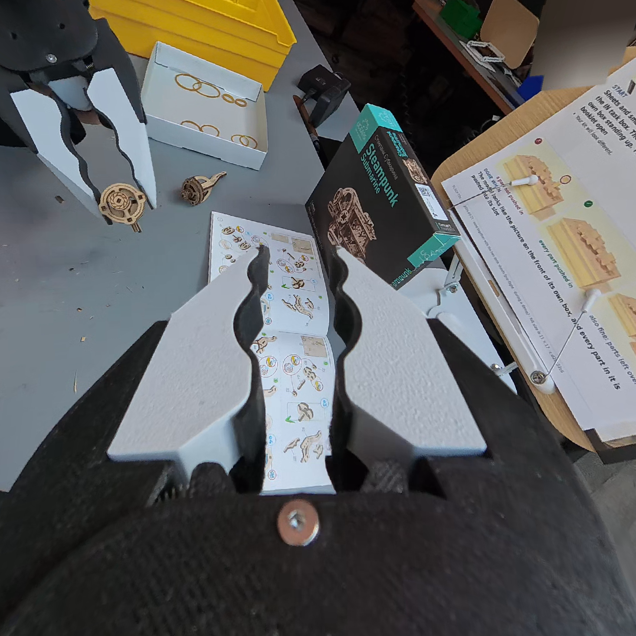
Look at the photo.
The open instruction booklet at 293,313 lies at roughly 394 mm from the camera.
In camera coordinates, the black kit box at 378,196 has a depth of 364 mm.
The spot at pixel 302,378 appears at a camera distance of 370 mm.
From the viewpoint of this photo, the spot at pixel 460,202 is 384 mm away.
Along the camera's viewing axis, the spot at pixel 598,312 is 322 mm out.
